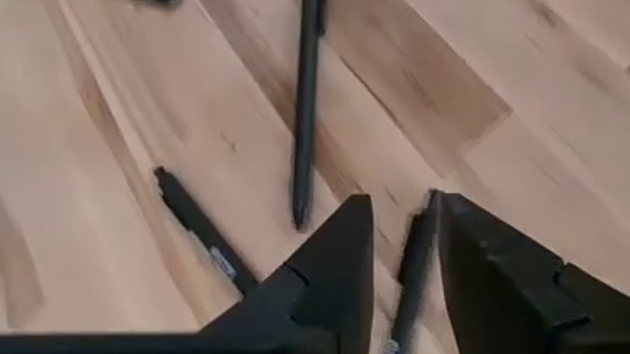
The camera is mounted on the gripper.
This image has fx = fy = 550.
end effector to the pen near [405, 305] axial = 9.1 cm
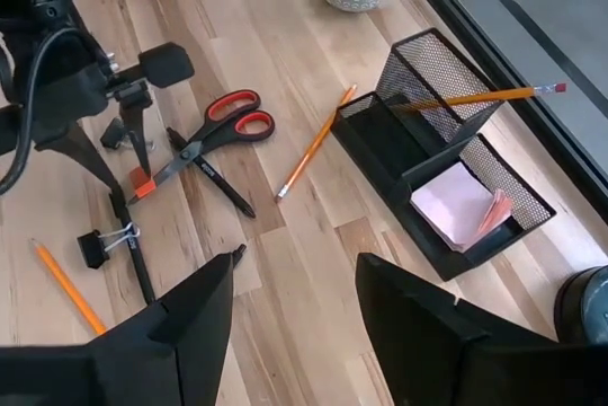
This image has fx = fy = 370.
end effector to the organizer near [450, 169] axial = 27.0 cm
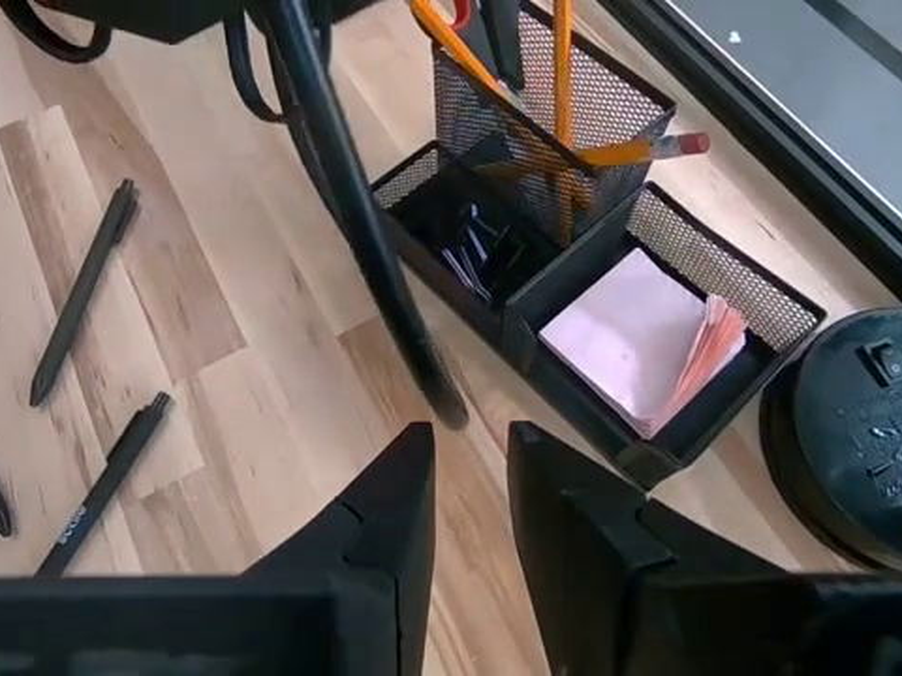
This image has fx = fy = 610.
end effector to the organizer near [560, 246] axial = 20.3 cm
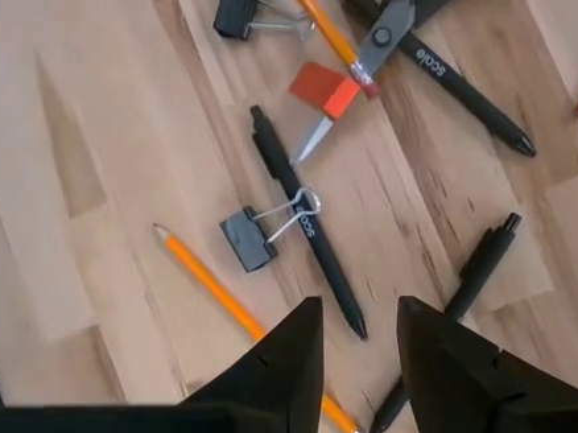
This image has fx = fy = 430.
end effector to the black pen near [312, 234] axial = 12.6 cm
